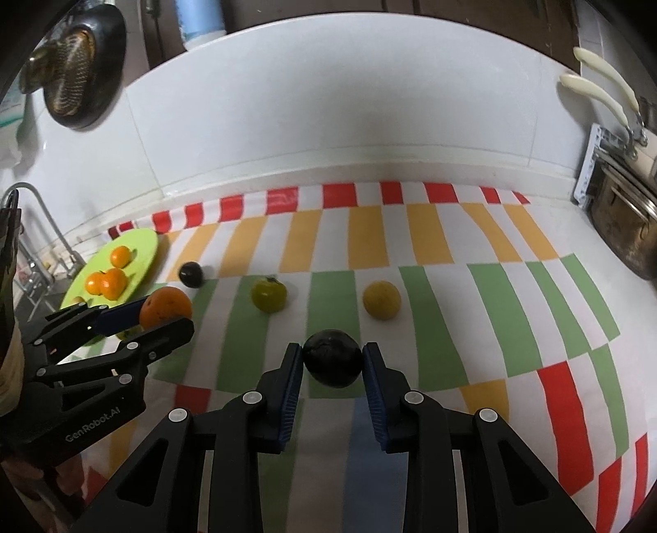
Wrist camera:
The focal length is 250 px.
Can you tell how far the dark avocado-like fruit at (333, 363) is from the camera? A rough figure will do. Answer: roughly 4 inches
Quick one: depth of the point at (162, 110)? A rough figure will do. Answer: roughly 9 inches
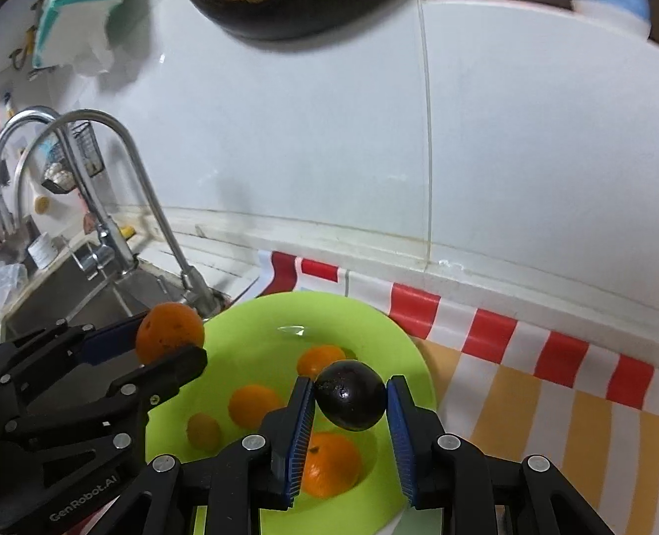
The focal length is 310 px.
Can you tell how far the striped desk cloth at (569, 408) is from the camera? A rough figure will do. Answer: roughly 6 inches
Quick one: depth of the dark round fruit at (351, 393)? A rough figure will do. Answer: roughly 4 inches
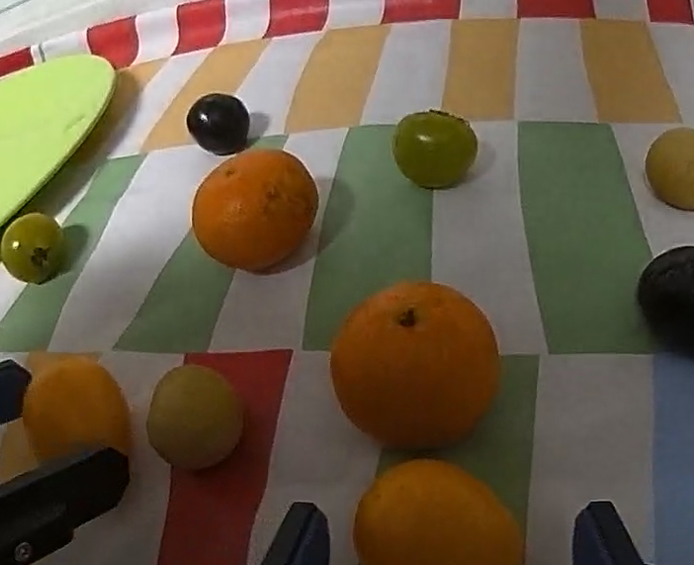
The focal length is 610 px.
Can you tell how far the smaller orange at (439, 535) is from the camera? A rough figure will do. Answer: roughly 4 inches
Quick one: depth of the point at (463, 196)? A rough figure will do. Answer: roughly 8 inches
